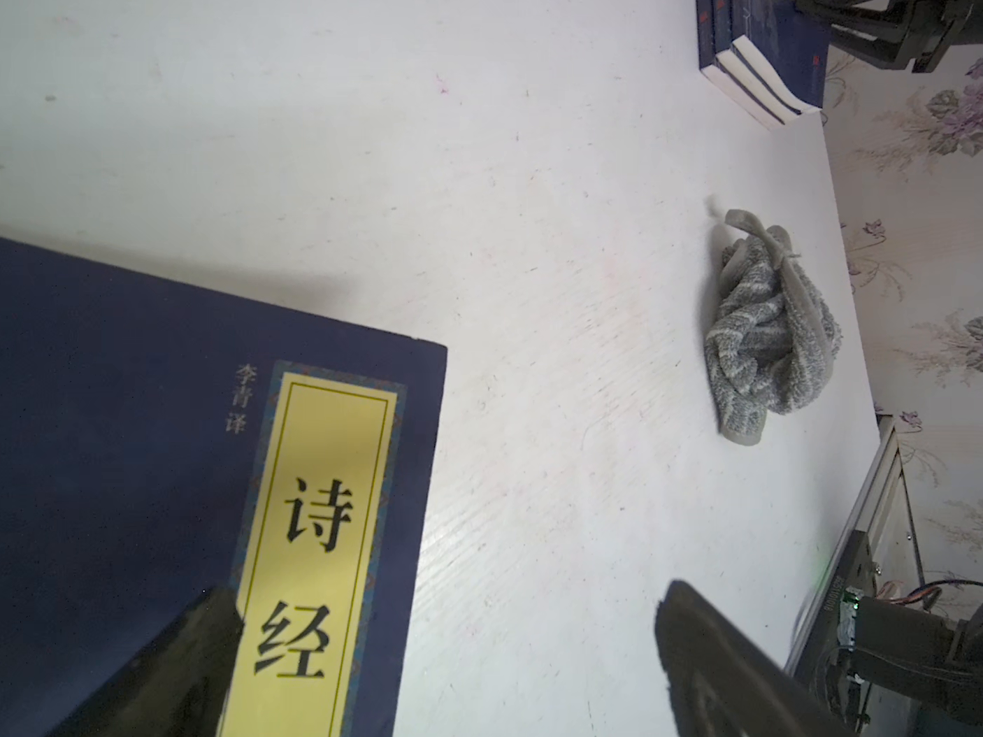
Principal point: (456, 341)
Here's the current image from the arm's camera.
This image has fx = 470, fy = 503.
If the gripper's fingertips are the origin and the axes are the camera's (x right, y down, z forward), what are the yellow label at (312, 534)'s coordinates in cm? (-3.6, -0.3, 2.6)
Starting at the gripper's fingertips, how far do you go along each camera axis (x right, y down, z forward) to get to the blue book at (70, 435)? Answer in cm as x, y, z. (-8.4, -3.1, 0.8)
